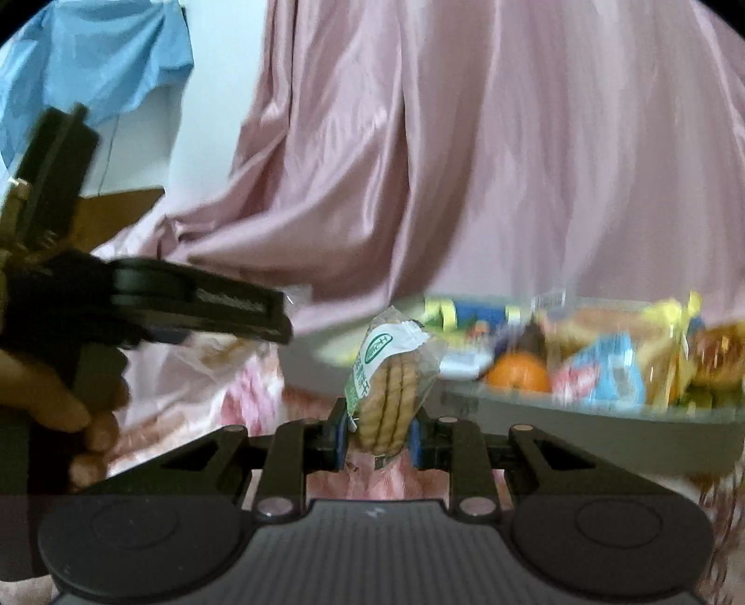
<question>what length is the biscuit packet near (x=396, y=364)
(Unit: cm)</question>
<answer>I'd say 4.9 cm.</answer>
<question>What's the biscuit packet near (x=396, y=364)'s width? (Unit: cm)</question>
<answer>The biscuit packet near (x=396, y=364): about 2.7 cm.</answer>
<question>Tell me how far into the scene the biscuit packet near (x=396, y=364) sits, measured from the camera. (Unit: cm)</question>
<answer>It's 11.2 cm away.</answer>
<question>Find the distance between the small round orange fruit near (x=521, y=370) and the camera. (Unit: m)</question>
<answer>Roughly 0.169 m from the viewpoint.</answer>
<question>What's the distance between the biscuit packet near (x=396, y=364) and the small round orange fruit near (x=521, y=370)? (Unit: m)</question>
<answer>Approximately 0.090 m.</answer>
